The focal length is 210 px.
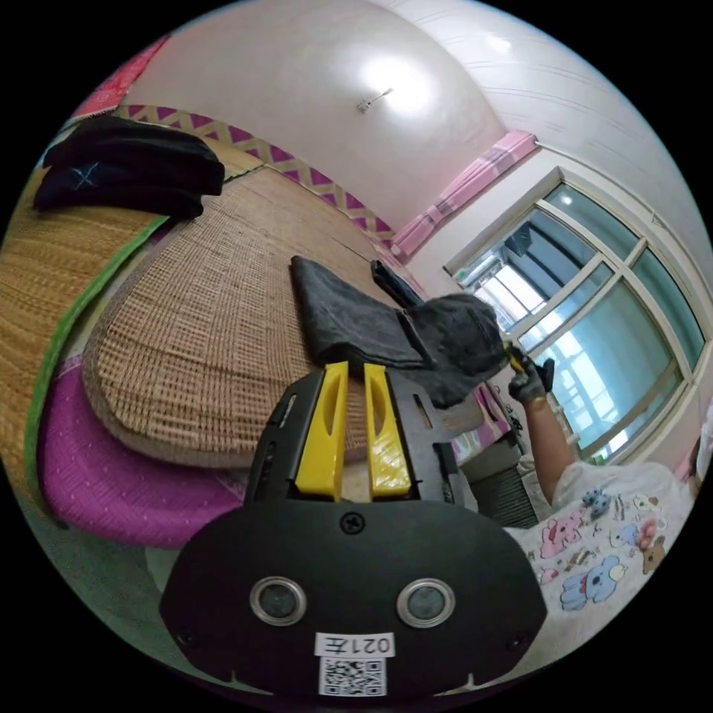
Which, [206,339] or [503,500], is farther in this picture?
[503,500]

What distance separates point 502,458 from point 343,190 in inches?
112.02

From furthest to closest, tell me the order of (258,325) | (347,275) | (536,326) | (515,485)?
1. (536,326)
2. (515,485)
3. (347,275)
4. (258,325)

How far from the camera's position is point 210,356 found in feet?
0.69

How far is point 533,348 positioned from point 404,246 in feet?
5.78

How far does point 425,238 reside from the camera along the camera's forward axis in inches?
84.32

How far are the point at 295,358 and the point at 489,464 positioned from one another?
1586 mm

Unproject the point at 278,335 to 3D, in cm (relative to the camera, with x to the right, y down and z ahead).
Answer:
(-13.4, -4.2, 31.9)

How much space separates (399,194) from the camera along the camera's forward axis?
1.93m

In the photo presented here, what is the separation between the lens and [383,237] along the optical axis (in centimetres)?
239.5

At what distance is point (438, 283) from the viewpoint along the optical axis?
6.529 feet

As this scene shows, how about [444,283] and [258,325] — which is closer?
[258,325]

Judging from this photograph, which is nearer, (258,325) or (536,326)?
(258,325)

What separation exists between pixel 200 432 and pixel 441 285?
221.9 centimetres

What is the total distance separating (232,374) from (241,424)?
0.207 feet

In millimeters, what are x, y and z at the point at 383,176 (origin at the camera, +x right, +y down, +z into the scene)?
(230, -1988, 1719)

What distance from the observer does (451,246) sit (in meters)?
1.93

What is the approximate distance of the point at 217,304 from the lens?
258 millimetres

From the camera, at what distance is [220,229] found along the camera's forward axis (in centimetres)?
35.2

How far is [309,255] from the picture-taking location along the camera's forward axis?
58.2 cm

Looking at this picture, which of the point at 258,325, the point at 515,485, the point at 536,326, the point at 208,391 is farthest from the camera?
the point at 536,326

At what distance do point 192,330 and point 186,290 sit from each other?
0.248 ft

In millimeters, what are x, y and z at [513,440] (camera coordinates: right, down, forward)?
(1063, 558, 1173)
